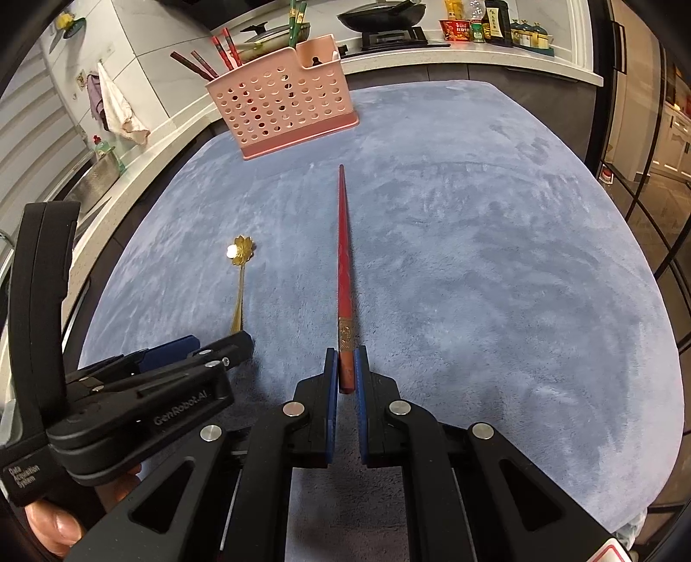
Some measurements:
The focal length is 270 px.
Input: Estimate the distance between the camera and pixel 354,471.
(A) 23 cm
(B) 11 cm
Output: (B) 11 cm
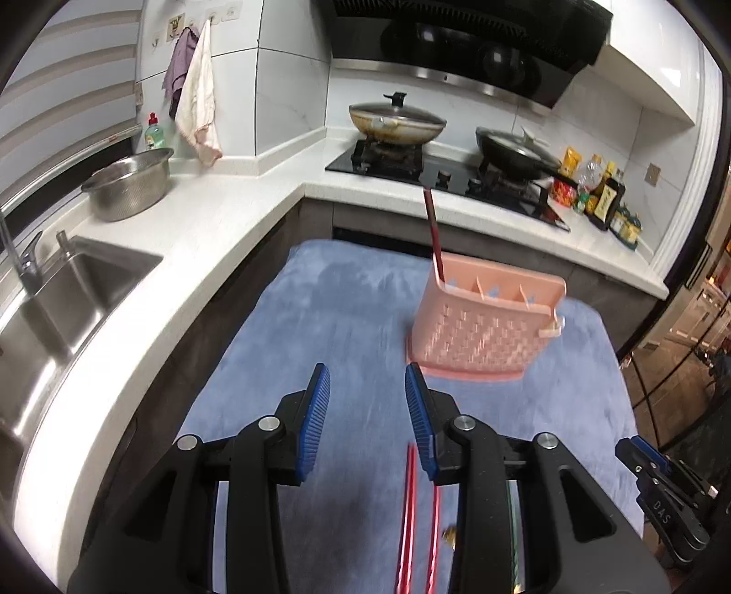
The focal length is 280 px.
Input: Estimate the distance between the camera and pixel 357,133.
(A) 60 cm
(B) 34 cm
(C) 106 cm
Output: (C) 106 cm
